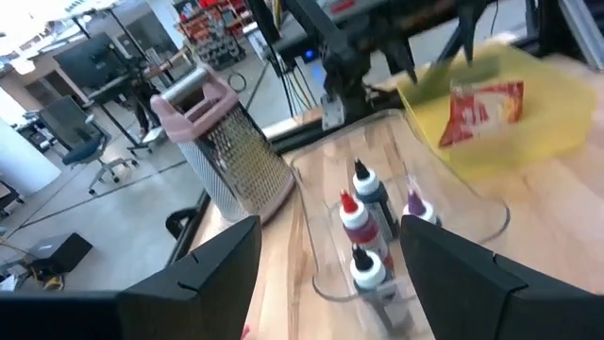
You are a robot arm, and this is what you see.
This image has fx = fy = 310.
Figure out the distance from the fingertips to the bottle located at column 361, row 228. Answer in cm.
About 21.3 cm
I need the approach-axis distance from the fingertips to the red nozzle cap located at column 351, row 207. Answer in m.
About 0.183 m
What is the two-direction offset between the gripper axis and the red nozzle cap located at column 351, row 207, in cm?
Right 3.6 cm, down 8.3 cm
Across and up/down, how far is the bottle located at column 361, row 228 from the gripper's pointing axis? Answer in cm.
Right 4.8 cm, down 10.5 cm
